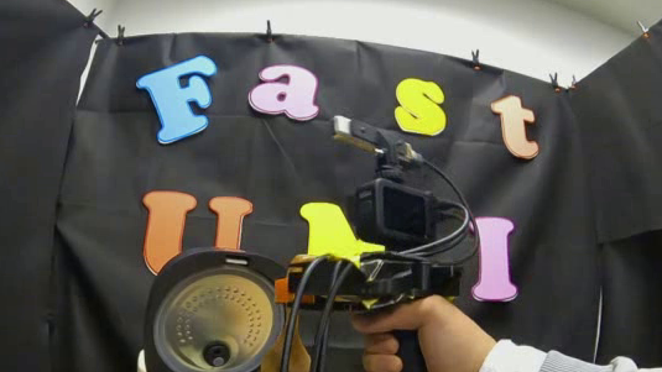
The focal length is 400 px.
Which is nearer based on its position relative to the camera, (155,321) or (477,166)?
(155,321)

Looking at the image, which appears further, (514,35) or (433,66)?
(514,35)

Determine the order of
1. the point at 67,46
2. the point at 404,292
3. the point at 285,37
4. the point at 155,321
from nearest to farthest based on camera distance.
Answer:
the point at 404,292 < the point at 155,321 < the point at 67,46 < the point at 285,37

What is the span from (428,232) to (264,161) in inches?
33.05

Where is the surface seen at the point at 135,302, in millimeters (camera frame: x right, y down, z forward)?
(-541, 357, 957)

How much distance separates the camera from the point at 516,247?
1.199 metres

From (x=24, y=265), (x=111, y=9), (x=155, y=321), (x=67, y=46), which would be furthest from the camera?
(x=111, y=9)

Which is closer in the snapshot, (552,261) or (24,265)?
(24,265)

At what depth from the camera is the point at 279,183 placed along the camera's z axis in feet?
3.917

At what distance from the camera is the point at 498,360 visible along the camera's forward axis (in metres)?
0.276

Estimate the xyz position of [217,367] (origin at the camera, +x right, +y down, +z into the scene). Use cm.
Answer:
(-16.0, 30.1, 50.4)

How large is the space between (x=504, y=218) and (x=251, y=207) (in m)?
0.820

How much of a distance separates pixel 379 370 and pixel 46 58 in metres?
1.348

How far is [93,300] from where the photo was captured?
945 millimetres

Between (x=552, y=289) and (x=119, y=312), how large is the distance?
1.362m

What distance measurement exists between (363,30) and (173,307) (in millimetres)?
1534

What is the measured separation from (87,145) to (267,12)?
3.415ft

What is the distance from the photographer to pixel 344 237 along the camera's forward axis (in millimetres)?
1155

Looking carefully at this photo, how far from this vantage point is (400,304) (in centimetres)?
32.5

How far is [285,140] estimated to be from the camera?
48.85 inches

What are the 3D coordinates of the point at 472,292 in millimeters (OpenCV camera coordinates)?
(455, 344, 1147)

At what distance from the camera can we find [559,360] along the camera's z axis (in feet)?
0.835

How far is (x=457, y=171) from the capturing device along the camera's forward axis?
4.174 ft
